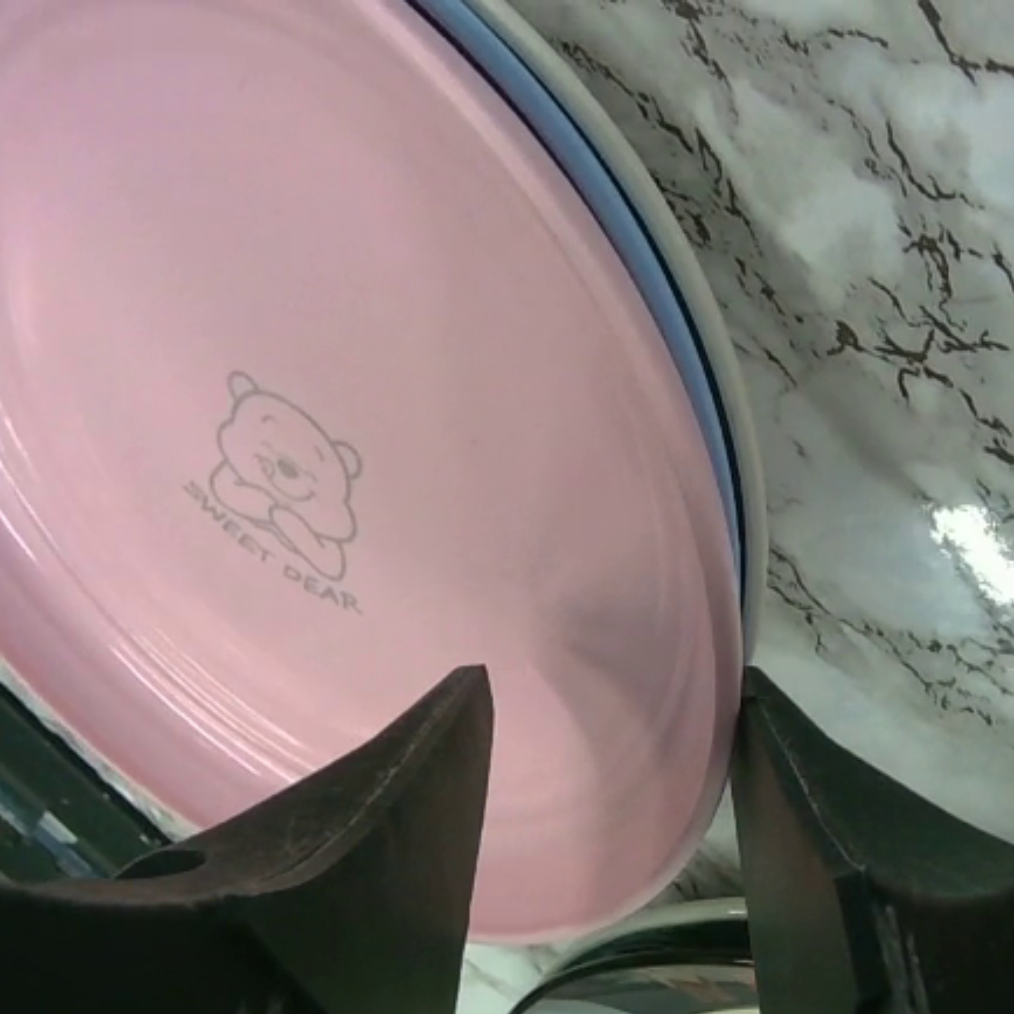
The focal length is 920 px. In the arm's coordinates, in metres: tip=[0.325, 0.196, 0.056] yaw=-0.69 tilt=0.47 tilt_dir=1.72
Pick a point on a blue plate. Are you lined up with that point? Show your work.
Blue plate: at (573, 146)
Going straight down, the gripper lands at: (633, 643)
Error right in the image ≈ -0.002 m
Error up in the image ≈ 0.080 m
Image right, in the arm's axes = (cos(yaw), sin(yaw)) = (cos(-0.69), sin(-0.69)) = (0.771, -0.637)
Image up, in the arm's axes = (-sin(yaw), cos(yaw)) = (0.637, 0.771)
Move = error right × image right + error up × image up = -0.002 × (0.771, -0.637) + 0.080 × (0.637, 0.771) = (0.049, 0.063) m
New position = tip + move = (0.325, 0.196) + (0.049, 0.063) = (0.374, 0.259) m
Distance to move = √(0.049² + 0.063²) = 0.080 m
Lined up (within 0.02 m)? 0.080 ≥ 0.02, so no
